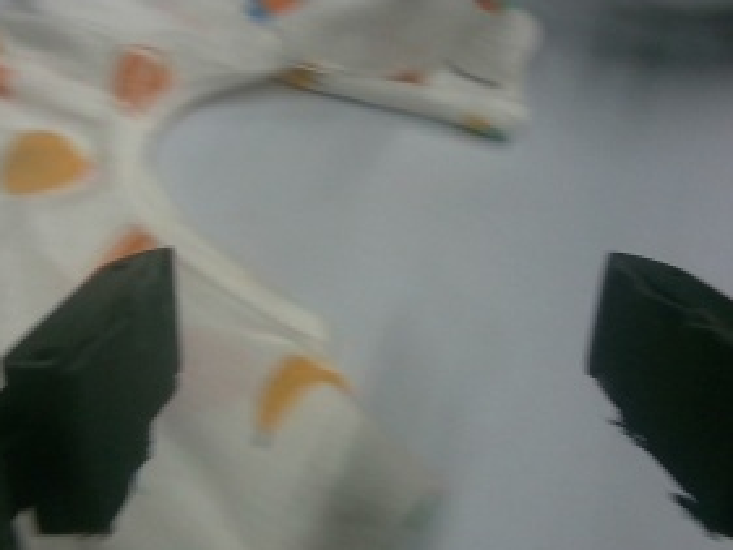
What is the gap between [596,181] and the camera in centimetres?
25.4

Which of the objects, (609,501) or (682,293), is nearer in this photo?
(682,293)

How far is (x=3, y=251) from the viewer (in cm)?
18.3

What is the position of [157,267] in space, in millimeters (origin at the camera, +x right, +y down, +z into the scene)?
(-32, -1, 86)

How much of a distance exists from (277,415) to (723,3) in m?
0.37

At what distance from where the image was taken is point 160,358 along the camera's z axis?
0.09 m

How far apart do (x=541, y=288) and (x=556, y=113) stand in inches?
4.10

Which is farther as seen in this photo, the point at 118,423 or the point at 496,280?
the point at 496,280

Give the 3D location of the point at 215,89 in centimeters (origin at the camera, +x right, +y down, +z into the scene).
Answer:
(-6.7, -8.1, 24.4)

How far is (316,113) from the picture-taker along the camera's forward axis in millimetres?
253

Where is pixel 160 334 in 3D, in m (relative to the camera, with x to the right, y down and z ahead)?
(-0.032, 0.009, 0.085)

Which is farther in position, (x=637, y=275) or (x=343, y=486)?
(x=343, y=486)

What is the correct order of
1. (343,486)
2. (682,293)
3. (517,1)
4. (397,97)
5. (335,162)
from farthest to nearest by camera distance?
(517,1)
(397,97)
(335,162)
(343,486)
(682,293)

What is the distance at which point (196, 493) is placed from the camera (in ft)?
0.52

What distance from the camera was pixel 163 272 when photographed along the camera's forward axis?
0.285 ft

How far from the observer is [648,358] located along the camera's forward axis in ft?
0.28

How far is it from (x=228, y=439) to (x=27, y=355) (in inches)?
4.45

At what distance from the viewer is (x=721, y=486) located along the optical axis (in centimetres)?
7.4

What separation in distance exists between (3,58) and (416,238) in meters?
0.19

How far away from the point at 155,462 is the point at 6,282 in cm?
7.8

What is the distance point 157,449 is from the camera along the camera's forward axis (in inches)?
6.48

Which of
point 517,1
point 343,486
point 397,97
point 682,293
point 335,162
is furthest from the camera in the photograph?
point 517,1

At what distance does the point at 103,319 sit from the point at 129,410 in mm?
13
